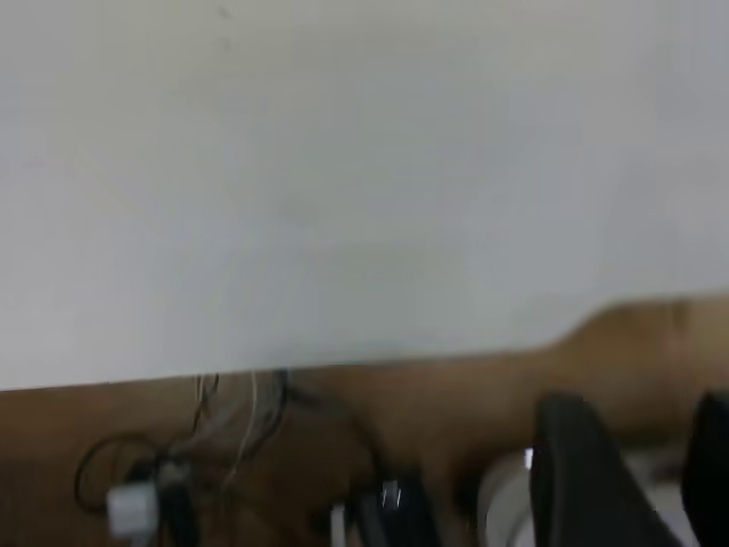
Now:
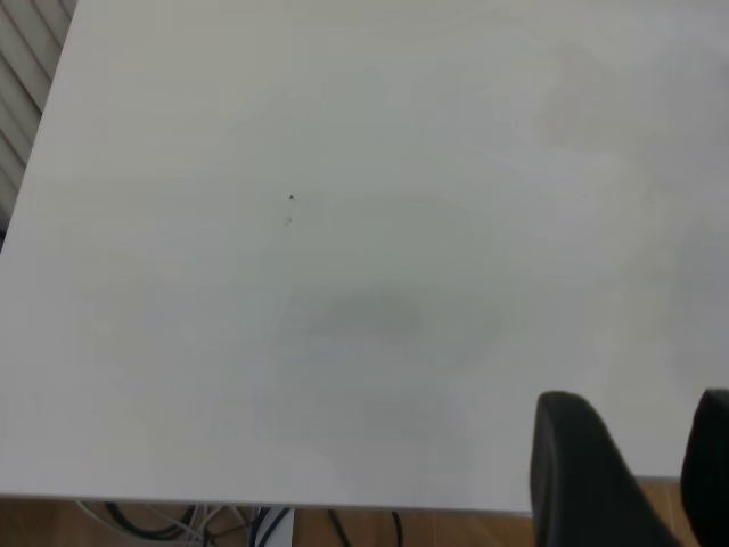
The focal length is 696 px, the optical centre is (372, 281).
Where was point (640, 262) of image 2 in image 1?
[641, 50]
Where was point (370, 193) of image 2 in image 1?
out of view
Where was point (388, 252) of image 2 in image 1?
[353, 74]
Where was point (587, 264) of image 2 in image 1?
[580, 61]
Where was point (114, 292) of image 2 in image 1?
[53, 160]
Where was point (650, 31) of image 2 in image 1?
out of view
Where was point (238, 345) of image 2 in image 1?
[203, 207]
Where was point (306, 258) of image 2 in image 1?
[260, 93]
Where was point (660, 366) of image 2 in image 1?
[659, 173]
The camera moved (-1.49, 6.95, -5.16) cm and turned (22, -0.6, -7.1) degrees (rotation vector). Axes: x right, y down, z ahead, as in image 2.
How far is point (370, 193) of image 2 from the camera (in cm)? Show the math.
Same point in image 1: out of view, so can't triangulate
Estimated depth ≈ 56.6 cm
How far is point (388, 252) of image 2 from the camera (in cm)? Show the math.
Same point in image 1: (353, 74)
Lens distortion: small
Corrected for the turn = (353, 74) rotated by (-22, 0.6, 7.1) degrees = (369, 346)
Shift in y = 346 − 252 = 94 px
Pixels from centre = 346 − 281 = 65 px
Depth = (focal length × move down − pixels from centre × move ahead) / shift = (696 × 6.95 − 65 × (-5.16)) / 94 = (4837.2 − (-335.4)) / 94 = 5172.6 / 94 = 55.0 cm
